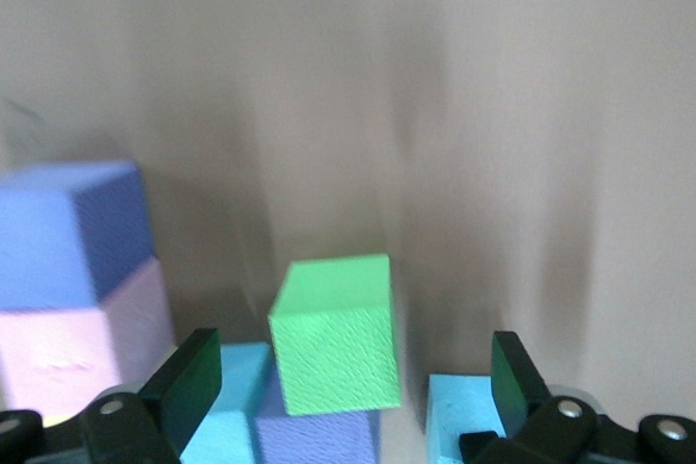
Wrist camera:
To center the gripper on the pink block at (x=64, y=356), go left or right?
Left.
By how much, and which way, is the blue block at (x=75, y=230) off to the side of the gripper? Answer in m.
Left 0.134 metres.
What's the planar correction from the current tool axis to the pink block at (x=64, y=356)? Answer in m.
Left 0.150 metres, down 0.030 metres.
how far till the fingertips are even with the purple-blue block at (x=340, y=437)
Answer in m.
0.074 metres.
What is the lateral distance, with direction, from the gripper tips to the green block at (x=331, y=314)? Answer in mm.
Left 15 millimetres.
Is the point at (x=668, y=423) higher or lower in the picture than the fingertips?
Lower.
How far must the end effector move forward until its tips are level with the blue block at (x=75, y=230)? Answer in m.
0.052 metres.
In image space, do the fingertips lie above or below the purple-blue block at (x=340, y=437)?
Above.
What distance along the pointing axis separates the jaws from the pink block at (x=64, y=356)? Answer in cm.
6.1 centimetres.
